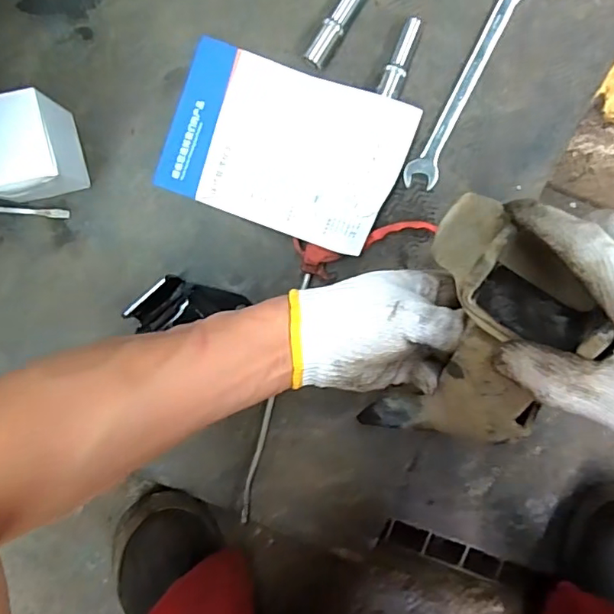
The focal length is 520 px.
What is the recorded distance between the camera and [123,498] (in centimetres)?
51.9

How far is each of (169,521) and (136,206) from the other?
288 mm

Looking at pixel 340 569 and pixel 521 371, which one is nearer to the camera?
pixel 521 371

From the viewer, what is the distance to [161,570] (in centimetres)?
48.4

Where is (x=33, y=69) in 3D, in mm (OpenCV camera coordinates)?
(-245, -214, 450)

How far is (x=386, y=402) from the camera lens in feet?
1.388

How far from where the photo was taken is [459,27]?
45.5 centimetres

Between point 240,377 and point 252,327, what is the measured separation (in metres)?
0.034

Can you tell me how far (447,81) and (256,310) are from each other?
283 mm

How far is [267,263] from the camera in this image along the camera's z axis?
48.4 cm

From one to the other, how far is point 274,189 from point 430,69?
0.174 metres

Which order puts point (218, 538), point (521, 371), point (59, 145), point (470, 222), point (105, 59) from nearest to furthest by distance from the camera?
point (521, 371) < point (470, 222) < point (59, 145) < point (105, 59) < point (218, 538)

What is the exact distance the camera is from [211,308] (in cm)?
48.2

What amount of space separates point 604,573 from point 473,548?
0.118m

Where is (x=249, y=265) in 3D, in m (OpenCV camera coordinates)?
(-0.055, -0.040, 0.484)

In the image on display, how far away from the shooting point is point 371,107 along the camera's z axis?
17.64 inches

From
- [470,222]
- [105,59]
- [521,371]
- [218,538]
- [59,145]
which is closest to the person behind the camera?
[521,371]

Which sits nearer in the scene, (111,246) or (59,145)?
(59,145)

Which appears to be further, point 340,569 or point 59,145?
point 340,569

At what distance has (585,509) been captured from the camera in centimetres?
53.4

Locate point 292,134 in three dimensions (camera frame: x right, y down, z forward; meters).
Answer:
(-0.015, -0.158, 0.466)

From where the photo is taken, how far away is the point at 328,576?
21.45 inches

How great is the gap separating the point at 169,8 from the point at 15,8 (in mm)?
137
